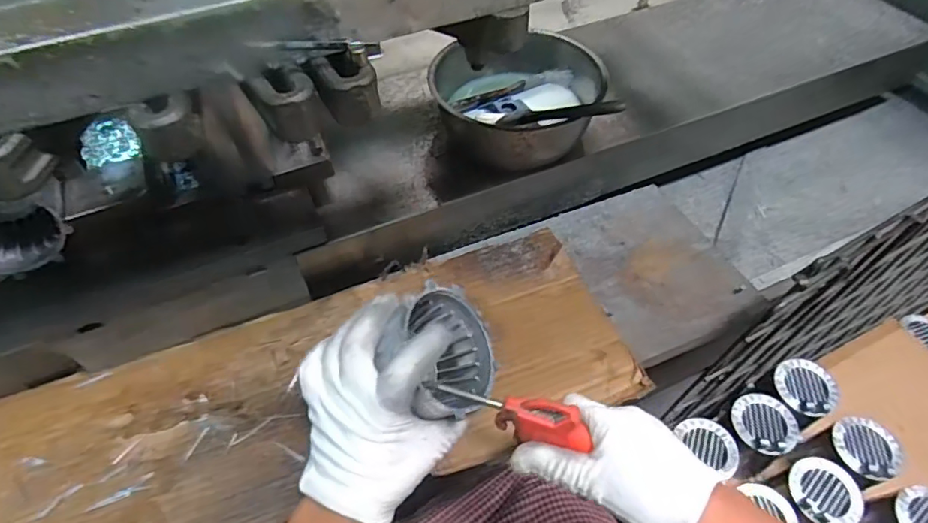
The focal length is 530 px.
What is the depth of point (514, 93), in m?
0.56
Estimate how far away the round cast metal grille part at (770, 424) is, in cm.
74.6
